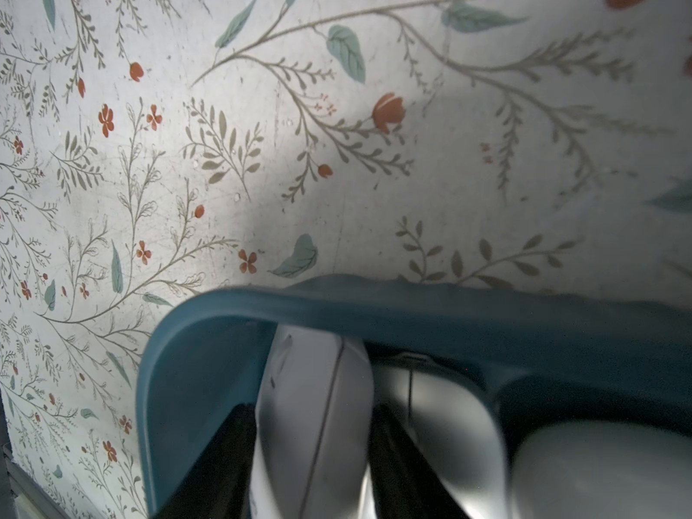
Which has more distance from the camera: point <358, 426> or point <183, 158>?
I think point <183, 158>.

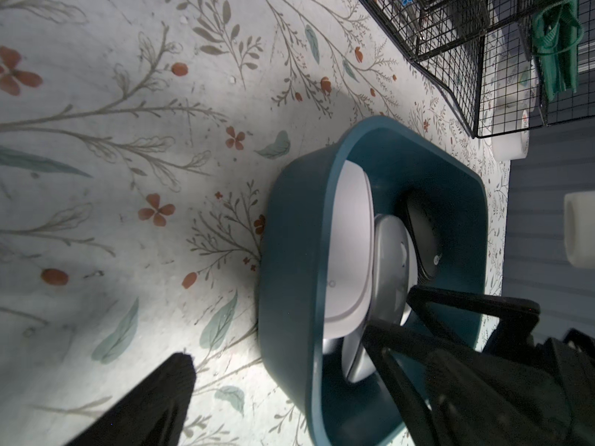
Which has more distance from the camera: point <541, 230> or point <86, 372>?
I think point <541, 230>.

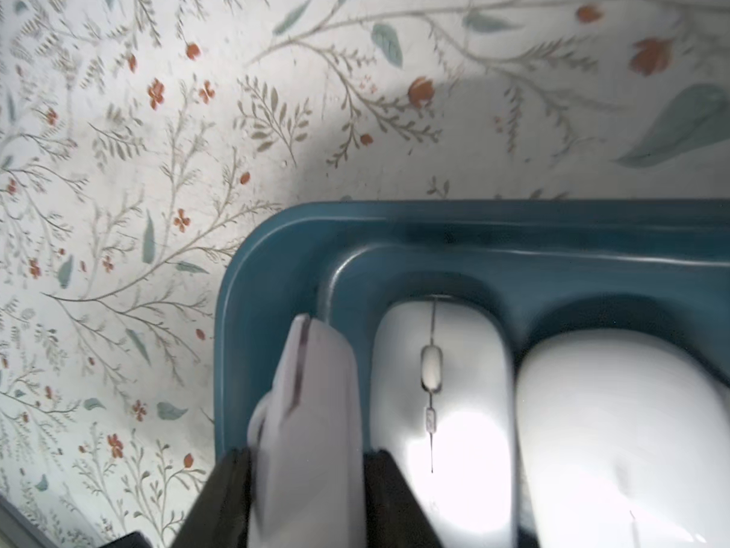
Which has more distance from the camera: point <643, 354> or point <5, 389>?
I think point <5, 389>.

